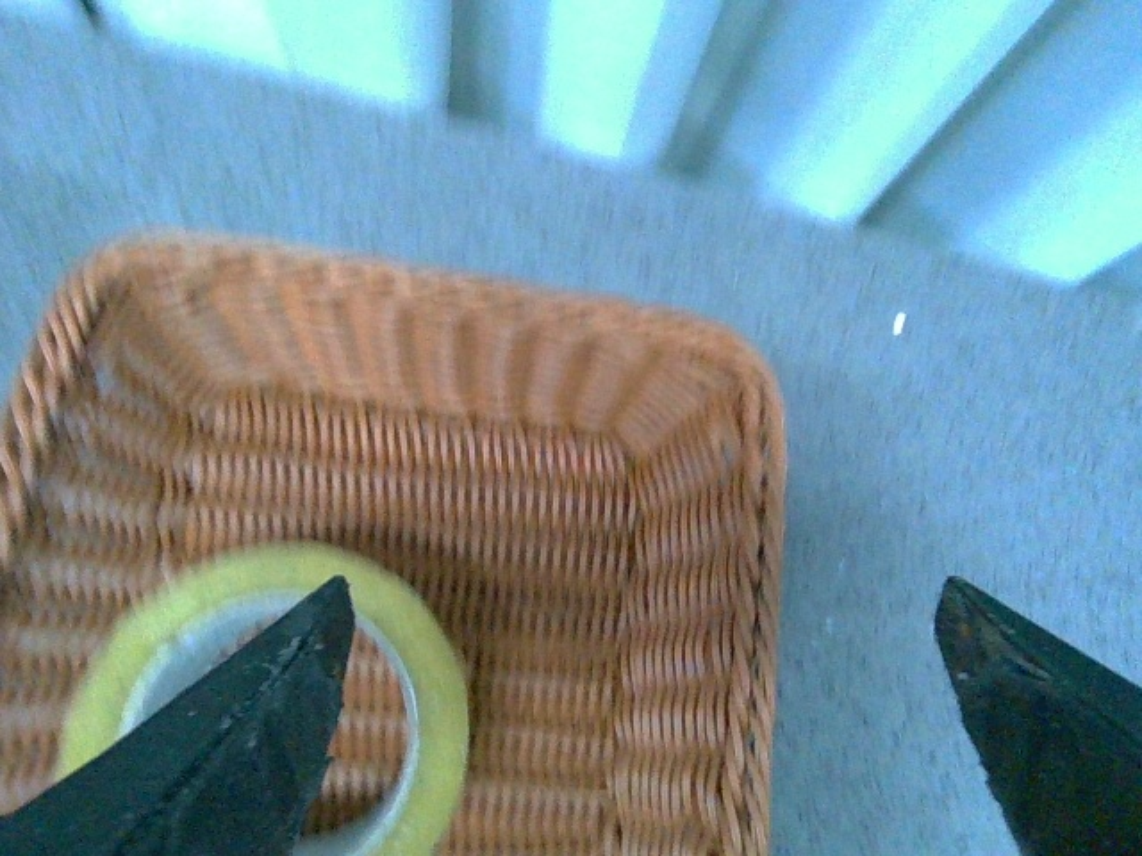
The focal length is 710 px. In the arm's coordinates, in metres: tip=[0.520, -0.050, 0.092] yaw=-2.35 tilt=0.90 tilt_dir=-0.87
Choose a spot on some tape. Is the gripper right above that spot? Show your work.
Tape: pixel (443, 685)
Going straight down, the gripper lands at: (528, 667)
Offset right in the picture ≈ -0.029 m
Offset up in the picture ≈ -0.009 m
Picture right, in the arm's axes = (cos(yaw), sin(yaw)) = (cos(-2.35), sin(-2.35)) = (-0.703, -0.711)
Picture up, in the arm's axes = (-sin(yaw), cos(yaw)) = (0.711, -0.703)
Move = offset right × picture right + offset up × picture up = -0.029 × (-0.703, -0.711) + (-0.009) × (0.711, -0.703) = (0.014, 0.027) m
Target = tip + move = (0.520, -0.050) + (0.014, 0.027) = (0.534, -0.023) m
Length of the move = √(0.014² + 0.027²) = 0.030 m
Lined up (within 0.02 m)? 0.030 ≥ 0.02, so no
